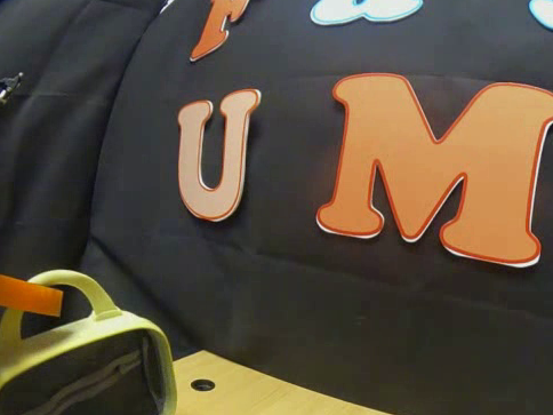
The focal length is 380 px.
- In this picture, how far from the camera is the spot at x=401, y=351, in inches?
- Maybe 21.8 inches.
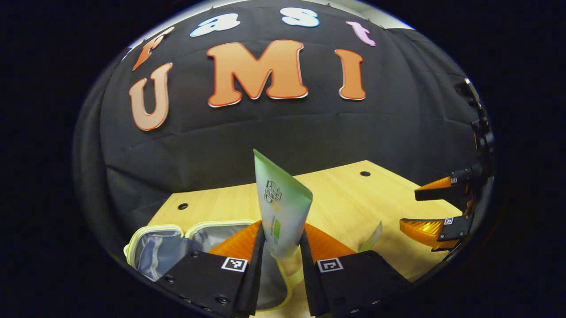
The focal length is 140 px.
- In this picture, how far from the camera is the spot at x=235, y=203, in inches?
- Maybe 20.8 inches.
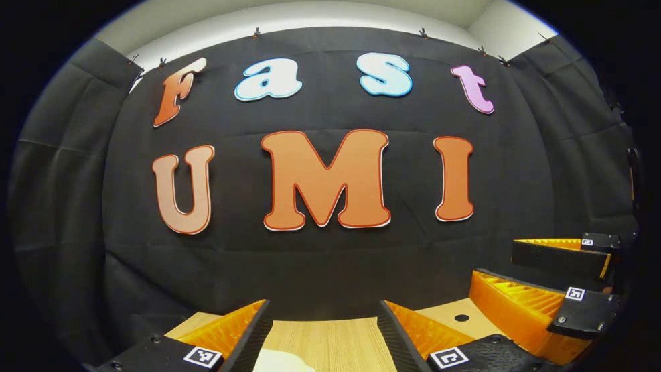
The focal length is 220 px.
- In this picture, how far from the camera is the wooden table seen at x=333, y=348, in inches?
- Maybe 18.3 inches.
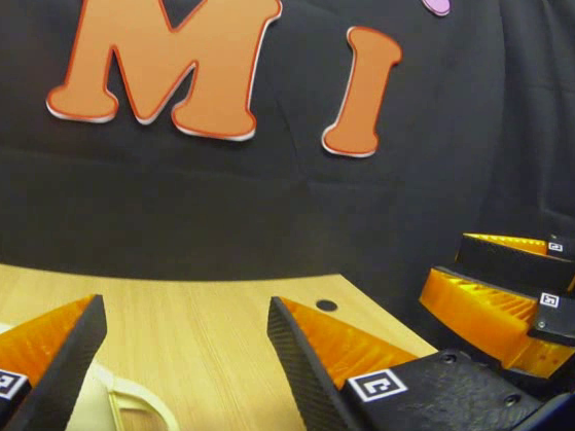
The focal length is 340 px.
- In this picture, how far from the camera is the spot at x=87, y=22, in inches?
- Maybe 14.3 inches.
